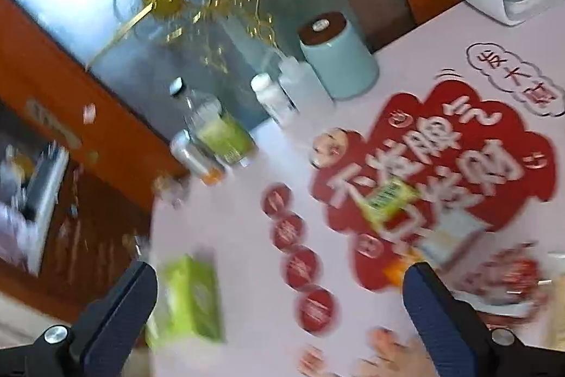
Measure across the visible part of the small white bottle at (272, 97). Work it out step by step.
Actual size: about 10.3 cm
Opposite edges: (255, 75), (290, 120)
Size in pixels = sqrt((290 - 255)^2 + (120 - 75)^2) = 57 px
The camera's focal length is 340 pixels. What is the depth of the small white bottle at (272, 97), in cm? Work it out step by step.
Distance = focal length * actual size / size in pixels = 340 * 10.3 / 57 = 61.4 cm
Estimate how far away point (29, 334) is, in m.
0.97
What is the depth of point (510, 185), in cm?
33.3
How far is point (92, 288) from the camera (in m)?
1.17
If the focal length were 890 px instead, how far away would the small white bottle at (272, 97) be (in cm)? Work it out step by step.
Distance = focal length * actual size / size in pixels = 890 * 10.3 / 57 = 160.8 cm
